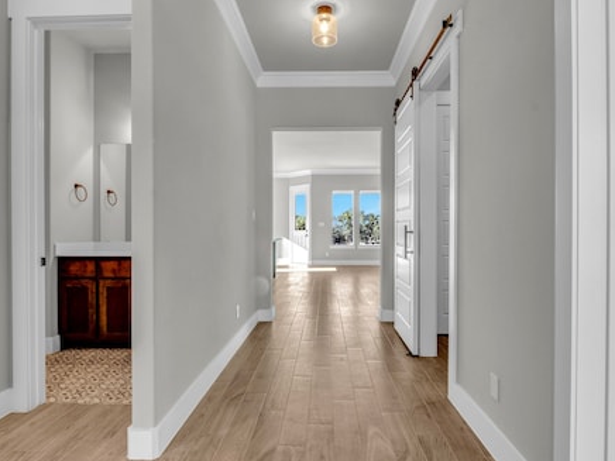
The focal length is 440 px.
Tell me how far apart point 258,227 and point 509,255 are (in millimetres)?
3578

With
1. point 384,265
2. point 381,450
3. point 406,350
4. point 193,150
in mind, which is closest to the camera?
point 381,450

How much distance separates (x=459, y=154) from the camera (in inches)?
101

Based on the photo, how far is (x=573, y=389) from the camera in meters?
1.36

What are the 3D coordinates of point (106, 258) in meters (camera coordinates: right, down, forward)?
(-1.75, 0.25, 3.90)

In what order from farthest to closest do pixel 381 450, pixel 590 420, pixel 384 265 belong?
pixel 384 265 → pixel 381 450 → pixel 590 420

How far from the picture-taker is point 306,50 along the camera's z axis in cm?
442

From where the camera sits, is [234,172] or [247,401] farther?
[234,172]

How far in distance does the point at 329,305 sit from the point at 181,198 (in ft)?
13.3

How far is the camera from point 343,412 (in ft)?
8.27

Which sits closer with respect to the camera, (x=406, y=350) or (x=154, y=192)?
(x=154, y=192)

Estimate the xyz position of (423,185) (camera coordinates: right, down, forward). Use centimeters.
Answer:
(98, -38, 363)

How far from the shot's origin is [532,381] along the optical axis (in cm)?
166

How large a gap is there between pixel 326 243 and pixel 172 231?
10.9 m

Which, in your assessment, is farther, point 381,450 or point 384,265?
point 384,265

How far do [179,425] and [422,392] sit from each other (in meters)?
1.51

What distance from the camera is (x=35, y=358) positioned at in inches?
105

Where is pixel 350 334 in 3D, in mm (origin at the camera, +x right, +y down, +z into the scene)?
(441, 1058, 4416)

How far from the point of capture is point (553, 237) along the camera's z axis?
1498mm

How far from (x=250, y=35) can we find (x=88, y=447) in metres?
3.53

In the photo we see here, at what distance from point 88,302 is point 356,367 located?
2.41 metres

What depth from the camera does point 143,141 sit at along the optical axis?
2.10m

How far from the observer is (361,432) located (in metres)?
2.26
